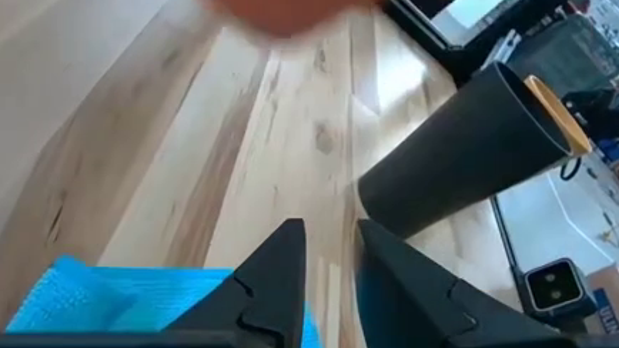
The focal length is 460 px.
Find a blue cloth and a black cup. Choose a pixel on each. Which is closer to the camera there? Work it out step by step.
Blue cloth: pixel (83, 298), depth ≈ 15.9 cm
Black cup: pixel (488, 141), depth ≈ 28.7 cm
Compare the depths: 15.9 < 28.7
Closer: blue cloth
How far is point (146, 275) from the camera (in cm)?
19.8
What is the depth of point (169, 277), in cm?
20.4
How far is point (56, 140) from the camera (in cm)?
21.1
